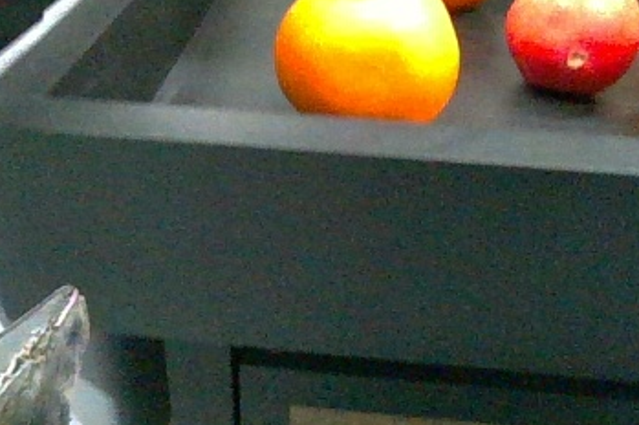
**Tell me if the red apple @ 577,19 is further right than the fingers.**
yes

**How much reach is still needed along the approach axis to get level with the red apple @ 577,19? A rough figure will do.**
About 0.28 metres along the axis.

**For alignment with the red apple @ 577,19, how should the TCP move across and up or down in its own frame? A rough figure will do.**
It's 0.13 metres to the right and 0.05 metres down.

